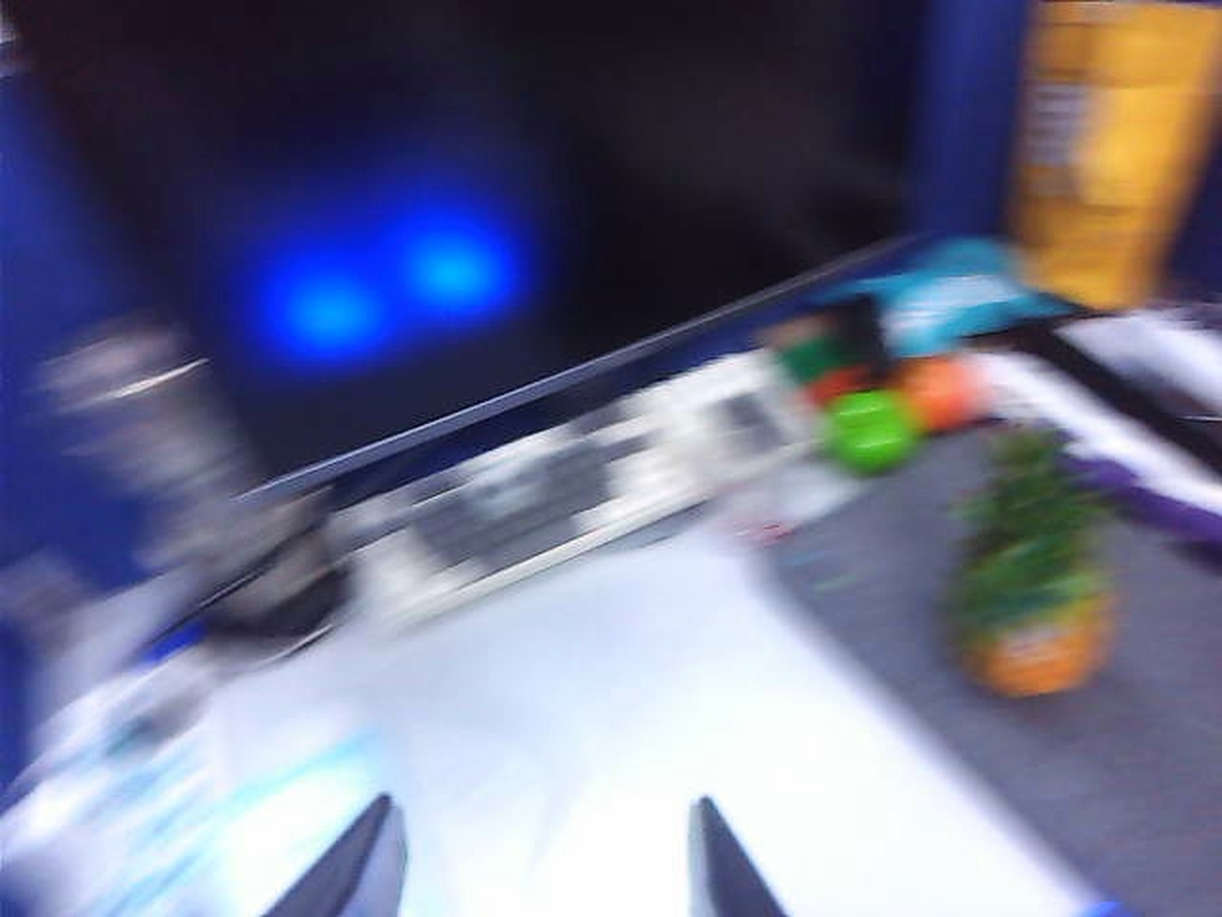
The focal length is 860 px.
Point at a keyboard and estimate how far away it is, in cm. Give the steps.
Location: (562, 491)
Endpoints: (358, 575), (796, 399)
Span in pixels = √((796 - 358)² + (575 - 399)²) = 472 px
True span ≈ 44.2 cm
Distance from the camera = focal length · true span / span in pixels = 860 · 44.2 / 472 = 80.5 cm
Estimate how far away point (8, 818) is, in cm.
57.5
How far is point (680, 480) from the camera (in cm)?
79.7
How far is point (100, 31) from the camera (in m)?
0.41
